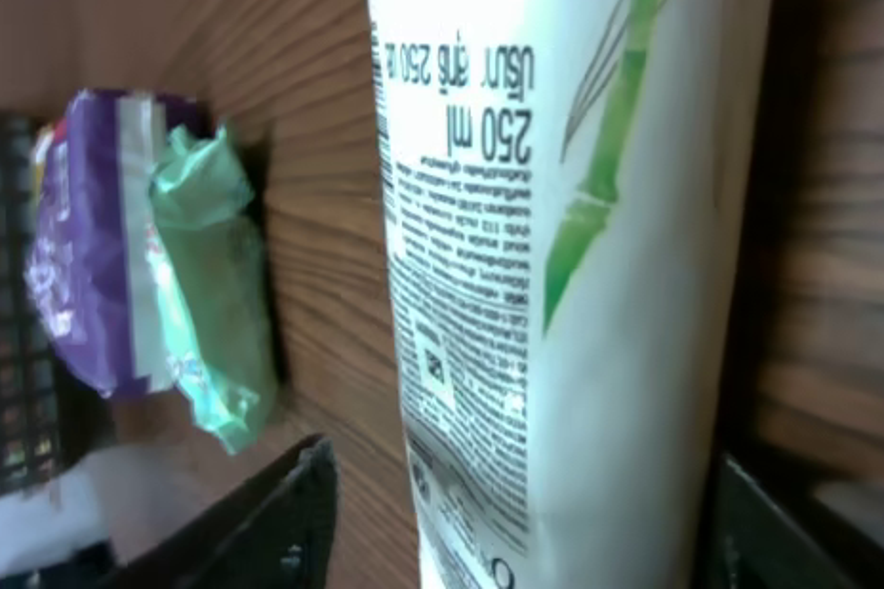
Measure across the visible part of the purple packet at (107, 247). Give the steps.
Physical size ≈ 12.5 cm
Edge pixels: (91, 386), (126, 95)
Size in the image = √((126 - 91)² + (386 - 95)²) = 293 px
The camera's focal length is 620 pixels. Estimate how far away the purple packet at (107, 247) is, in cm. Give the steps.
Distance = focal length × physical size / size in the image = 620 × 12.5 / 293 = 26.5 cm
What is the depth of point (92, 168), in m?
0.251
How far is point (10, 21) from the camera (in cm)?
87.3
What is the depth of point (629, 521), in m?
0.081
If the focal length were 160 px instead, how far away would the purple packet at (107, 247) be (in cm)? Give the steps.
Distance = focal length × physical size / size in the image = 160 × 12.5 / 293 = 6.8 cm
